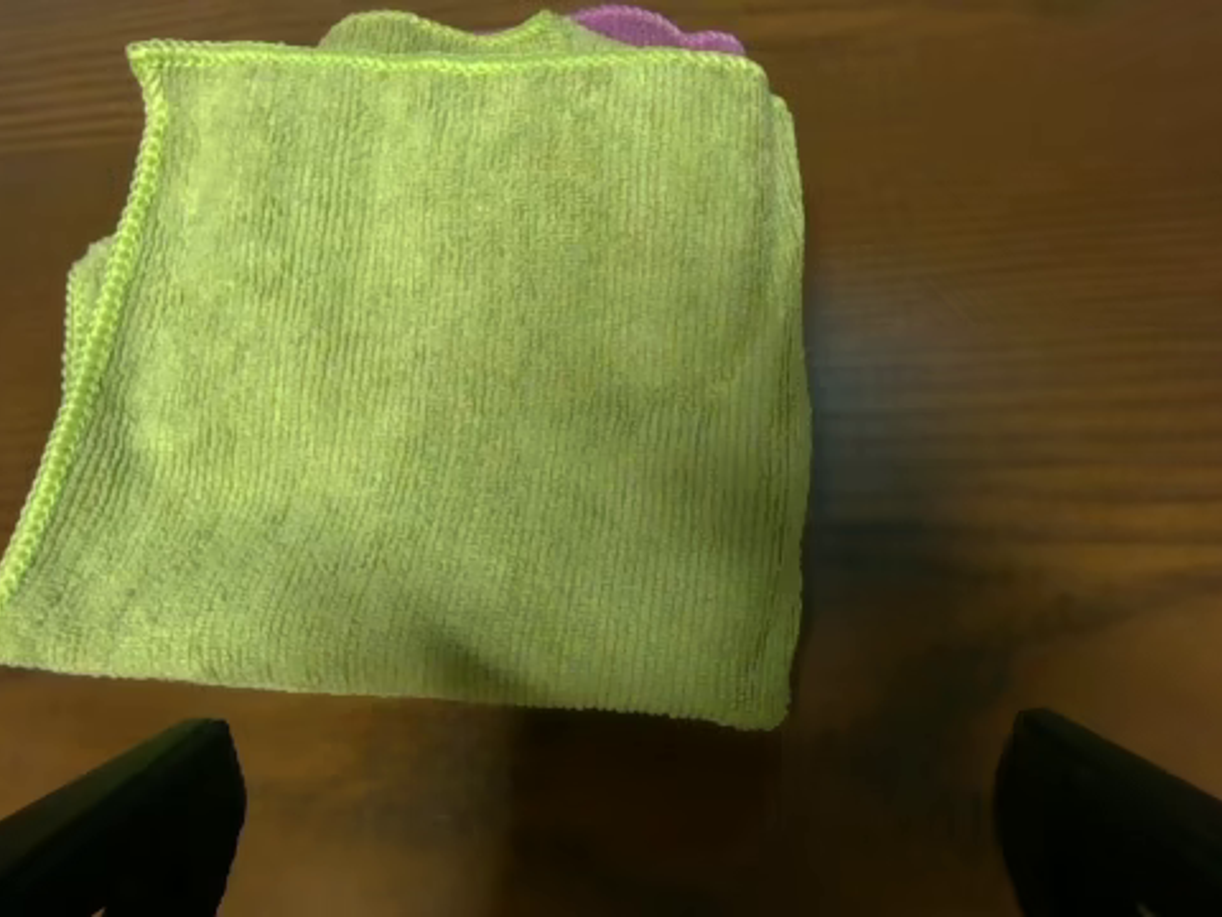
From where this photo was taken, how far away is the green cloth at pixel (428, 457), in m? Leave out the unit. 0.158
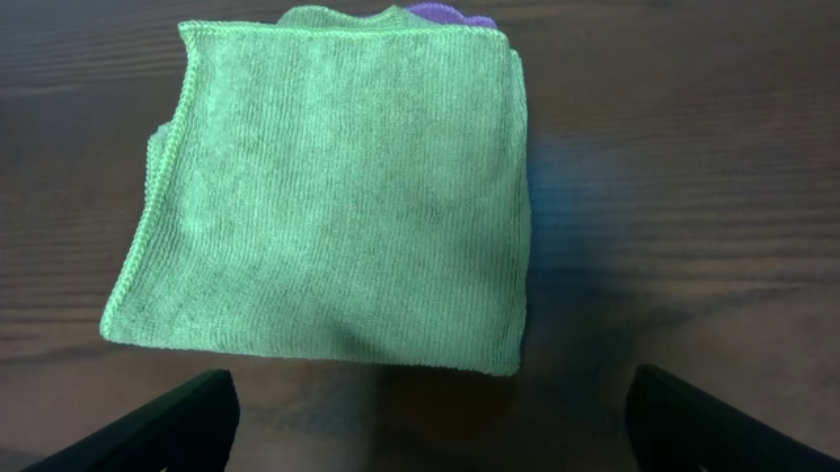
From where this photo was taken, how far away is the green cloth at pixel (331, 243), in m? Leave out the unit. 0.157
